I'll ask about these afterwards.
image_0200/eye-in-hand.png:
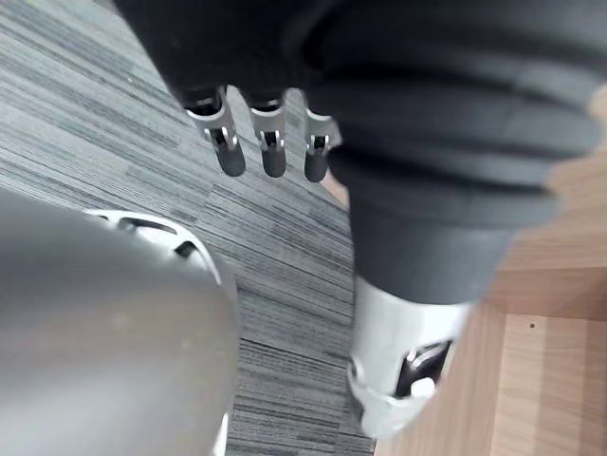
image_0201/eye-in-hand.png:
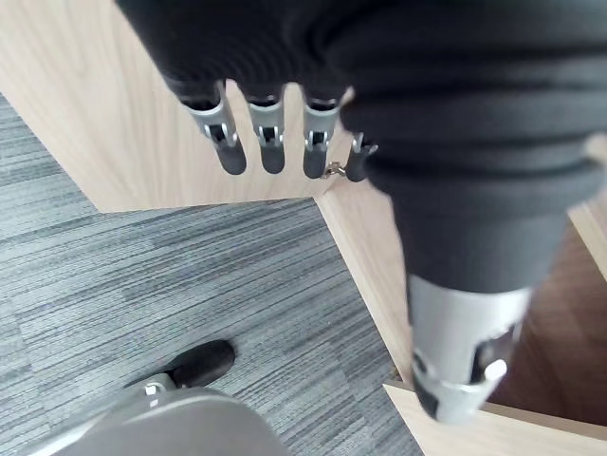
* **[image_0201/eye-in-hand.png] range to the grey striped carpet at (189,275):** 54 centimetres
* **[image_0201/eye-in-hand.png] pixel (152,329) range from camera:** 50 centimetres
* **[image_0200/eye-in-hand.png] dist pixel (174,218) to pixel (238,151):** 44 centimetres
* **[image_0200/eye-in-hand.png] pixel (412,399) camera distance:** 8 centimetres
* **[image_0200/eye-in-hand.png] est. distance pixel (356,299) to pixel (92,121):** 62 centimetres
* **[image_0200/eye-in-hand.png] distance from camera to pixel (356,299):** 6 centimetres
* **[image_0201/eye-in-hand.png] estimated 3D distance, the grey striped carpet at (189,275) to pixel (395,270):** 42 centimetres
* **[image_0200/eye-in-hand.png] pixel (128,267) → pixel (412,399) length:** 10 centimetres
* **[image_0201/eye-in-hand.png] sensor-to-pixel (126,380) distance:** 46 centimetres
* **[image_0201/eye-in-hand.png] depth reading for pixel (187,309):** 52 centimetres
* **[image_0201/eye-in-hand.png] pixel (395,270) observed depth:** 63 centimetres
